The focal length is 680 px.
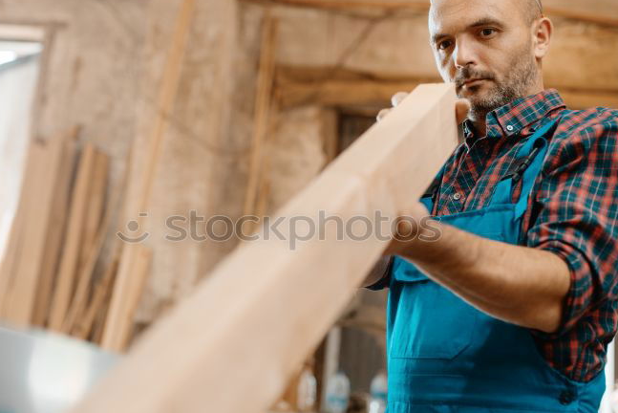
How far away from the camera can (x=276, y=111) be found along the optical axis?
4.71 metres

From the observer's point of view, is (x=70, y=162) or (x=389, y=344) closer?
(x=389, y=344)

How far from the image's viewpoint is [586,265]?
3.54 ft

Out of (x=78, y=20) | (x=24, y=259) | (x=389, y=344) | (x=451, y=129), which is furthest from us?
(x=78, y=20)

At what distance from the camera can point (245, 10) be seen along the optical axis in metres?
4.84

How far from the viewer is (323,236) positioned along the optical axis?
0.67m

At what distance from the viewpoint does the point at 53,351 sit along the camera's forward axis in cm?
72

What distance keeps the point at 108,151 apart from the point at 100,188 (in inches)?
12.4

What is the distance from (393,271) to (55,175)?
11.3 feet

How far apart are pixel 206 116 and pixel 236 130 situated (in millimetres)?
324

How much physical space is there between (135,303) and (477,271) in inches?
134

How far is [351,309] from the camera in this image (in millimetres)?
4624

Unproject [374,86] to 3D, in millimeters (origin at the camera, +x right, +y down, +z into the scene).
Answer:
(450, -823, 4714)

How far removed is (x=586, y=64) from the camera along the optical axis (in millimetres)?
4720

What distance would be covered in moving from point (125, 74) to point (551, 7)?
3021mm

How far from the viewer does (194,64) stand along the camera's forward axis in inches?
178

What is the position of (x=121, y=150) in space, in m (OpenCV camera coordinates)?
(-1.32, -0.39, 4.72)

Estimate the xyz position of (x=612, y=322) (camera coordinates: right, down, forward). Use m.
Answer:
(0.53, 0.21, 1.21)

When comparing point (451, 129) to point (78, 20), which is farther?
point (78, 20)

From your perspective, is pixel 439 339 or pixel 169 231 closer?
pixel 439 339

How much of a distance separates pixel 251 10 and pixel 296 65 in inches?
20.4

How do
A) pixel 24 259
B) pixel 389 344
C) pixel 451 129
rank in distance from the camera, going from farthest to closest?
1. pixel 24 259
2. pixel 389 344
3. pixel 451 129

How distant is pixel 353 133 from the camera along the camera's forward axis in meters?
4.90
